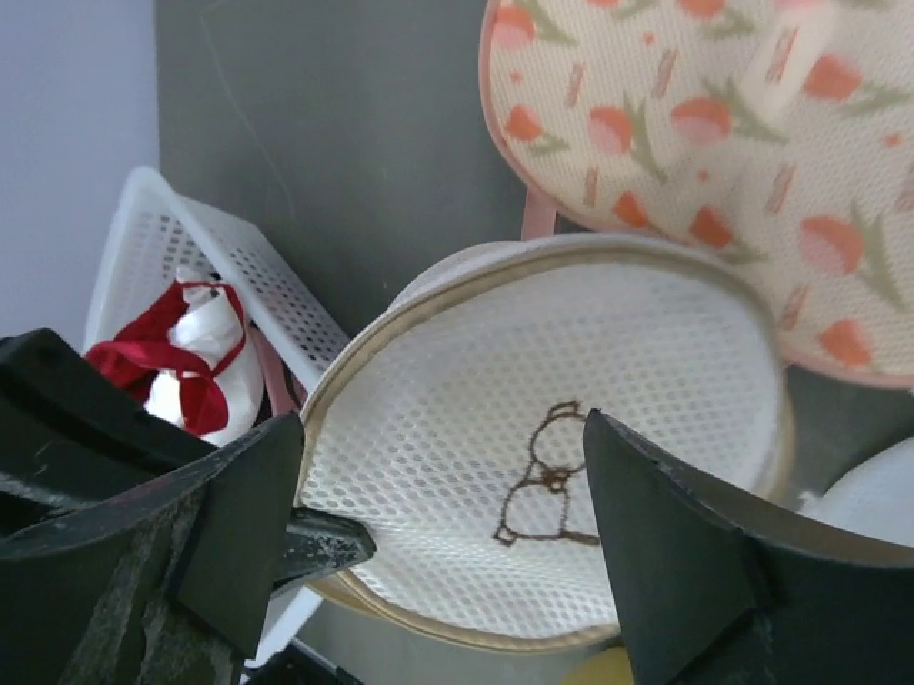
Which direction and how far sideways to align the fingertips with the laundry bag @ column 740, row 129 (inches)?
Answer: About 5.4 in right, I think.
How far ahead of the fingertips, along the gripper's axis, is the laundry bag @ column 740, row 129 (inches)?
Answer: Close to 6.5 in.
